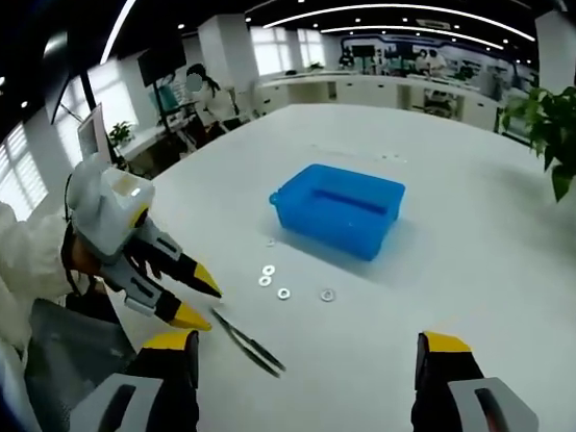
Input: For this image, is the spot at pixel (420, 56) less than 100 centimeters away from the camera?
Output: Nope.
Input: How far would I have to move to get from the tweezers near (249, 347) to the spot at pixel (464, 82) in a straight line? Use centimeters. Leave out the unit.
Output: 518.7
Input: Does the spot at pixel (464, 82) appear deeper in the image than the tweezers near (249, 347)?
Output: Yep.
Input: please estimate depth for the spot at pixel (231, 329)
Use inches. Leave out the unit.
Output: 8.9
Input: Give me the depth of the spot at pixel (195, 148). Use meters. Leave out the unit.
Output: 2.233
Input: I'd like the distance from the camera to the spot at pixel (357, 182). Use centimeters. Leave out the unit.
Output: 33.9
